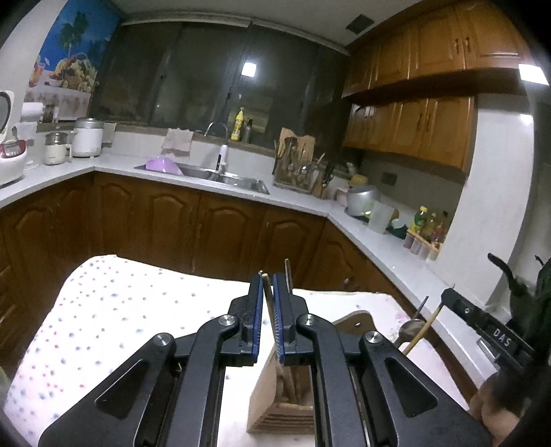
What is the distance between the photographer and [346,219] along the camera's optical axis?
1153mm

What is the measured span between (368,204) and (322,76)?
1274mm

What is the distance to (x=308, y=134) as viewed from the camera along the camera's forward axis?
1665mm

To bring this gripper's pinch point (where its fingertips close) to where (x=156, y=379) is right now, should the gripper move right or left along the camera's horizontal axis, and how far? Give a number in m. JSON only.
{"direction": "left", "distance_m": 0.032}

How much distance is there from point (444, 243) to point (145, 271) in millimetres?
1064

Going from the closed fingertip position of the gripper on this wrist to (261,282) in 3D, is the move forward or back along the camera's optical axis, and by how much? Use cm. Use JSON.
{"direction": "back", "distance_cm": 1.9}

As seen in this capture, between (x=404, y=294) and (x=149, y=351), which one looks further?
(x=404, y=294)

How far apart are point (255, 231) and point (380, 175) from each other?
1.137 m

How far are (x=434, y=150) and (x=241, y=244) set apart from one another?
3.766 ft

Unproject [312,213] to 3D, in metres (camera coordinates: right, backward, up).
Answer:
(0.266, -1.177, 0.070)

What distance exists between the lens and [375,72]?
1.018m

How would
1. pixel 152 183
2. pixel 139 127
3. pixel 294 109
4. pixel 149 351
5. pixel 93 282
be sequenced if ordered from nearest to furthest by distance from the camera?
pixel 149 351 → pixel 93 282 → pixel 152 183 → pixel 139 127 → pixel 294 109

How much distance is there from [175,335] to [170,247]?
966 millimetres

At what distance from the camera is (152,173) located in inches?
40.37

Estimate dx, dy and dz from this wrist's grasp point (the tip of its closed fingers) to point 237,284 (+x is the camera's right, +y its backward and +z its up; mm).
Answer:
(-59, -307, -91)

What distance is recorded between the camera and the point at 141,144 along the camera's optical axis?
4.570 ft

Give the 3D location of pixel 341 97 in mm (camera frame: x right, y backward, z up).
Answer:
(662, -1506, 1113)

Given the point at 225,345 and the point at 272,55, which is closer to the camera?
the point at 225,345

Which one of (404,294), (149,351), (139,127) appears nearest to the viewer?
(149,351)

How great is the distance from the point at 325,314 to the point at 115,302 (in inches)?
16.57

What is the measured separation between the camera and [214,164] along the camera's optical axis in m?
1.522

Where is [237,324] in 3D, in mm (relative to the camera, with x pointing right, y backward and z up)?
(-11, -76, -39)

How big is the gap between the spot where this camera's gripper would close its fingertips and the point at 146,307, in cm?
29.6

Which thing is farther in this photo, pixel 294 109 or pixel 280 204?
pixel 294 109

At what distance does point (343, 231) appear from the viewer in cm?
97.5

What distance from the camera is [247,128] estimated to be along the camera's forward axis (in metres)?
1.494

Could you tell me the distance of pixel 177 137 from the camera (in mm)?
1402
